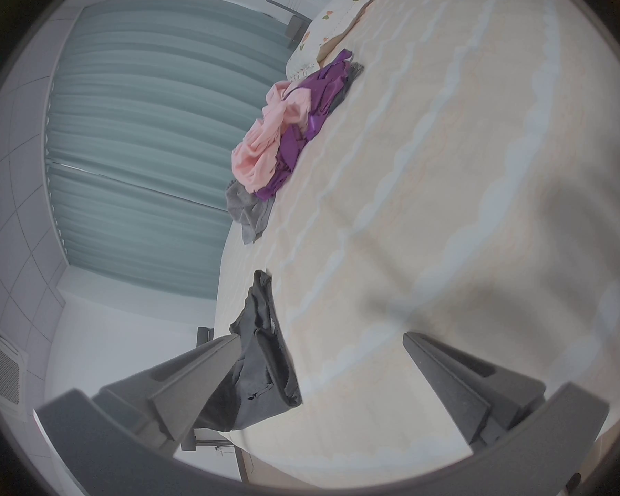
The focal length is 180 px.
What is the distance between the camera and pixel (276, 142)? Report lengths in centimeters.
29.9
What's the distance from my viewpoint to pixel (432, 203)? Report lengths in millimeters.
92
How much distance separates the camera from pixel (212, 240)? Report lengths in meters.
1.891
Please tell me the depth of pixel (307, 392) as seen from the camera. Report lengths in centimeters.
14.5
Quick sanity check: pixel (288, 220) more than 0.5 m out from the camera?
No.
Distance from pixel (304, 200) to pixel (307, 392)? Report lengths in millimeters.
235
